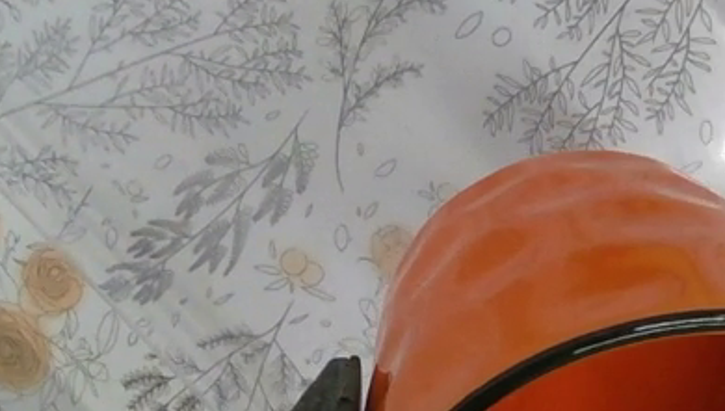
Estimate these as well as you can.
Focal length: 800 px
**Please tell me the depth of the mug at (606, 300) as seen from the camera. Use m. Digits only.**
0.088

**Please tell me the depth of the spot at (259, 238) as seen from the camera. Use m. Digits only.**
0.302

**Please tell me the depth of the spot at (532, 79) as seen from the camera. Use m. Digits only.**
0.266

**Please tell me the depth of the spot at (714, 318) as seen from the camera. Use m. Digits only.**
0.082

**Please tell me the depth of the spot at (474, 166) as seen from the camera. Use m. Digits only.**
0.277

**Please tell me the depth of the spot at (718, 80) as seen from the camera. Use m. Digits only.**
0.252

